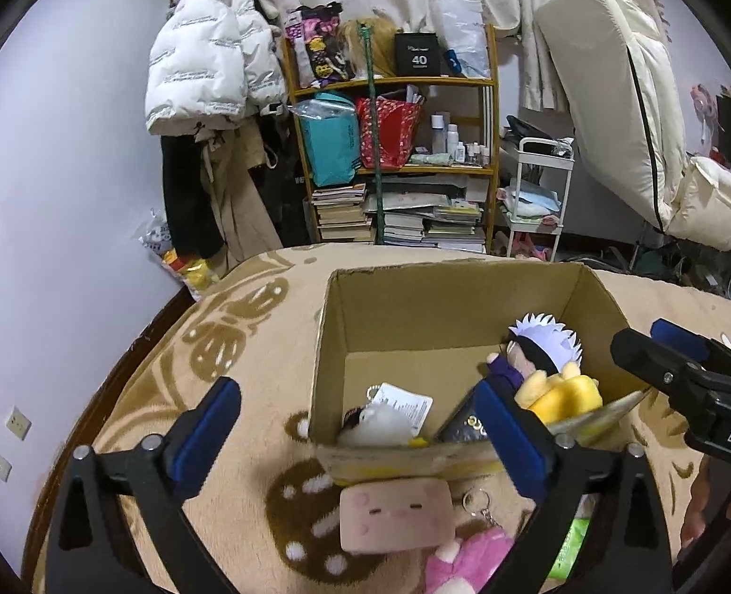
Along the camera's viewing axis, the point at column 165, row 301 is 1.00 m out.
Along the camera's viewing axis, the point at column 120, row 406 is 0.26 m out.
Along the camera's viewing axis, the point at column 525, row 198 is 0.80 m out.
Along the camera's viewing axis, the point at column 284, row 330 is 0.35 m out.
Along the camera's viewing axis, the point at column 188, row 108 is 0.48 m out.
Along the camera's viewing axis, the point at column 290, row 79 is 0.73 m out.
